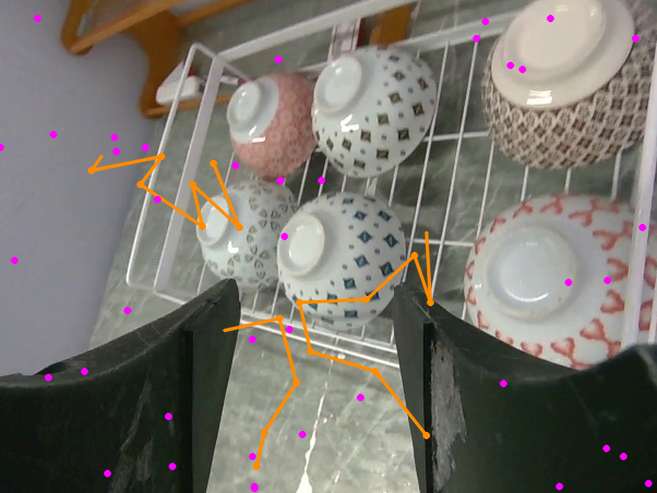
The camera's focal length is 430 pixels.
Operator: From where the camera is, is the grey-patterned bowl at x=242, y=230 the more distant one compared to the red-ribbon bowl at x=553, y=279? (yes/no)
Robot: Yes.
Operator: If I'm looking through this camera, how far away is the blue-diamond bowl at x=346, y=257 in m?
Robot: Approx. 0.310 m.
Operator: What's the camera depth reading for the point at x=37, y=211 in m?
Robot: Approx. 0.667 m.
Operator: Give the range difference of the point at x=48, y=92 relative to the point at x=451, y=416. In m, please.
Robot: Approx. 0.568 m.
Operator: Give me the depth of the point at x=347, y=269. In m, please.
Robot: Approx. 0.309 m.
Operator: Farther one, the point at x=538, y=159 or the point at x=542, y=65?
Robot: The point at x=538, y=159.
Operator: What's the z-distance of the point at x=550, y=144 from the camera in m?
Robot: Approx. 0.258 m.
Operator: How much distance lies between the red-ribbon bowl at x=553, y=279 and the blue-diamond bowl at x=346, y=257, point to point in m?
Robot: Approx. 0.140 m.
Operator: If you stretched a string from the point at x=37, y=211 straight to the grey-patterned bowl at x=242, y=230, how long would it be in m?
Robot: Approx. 0.471 m.
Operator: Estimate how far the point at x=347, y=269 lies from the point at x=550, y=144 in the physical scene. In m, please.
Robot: Approx. 0.154 m.
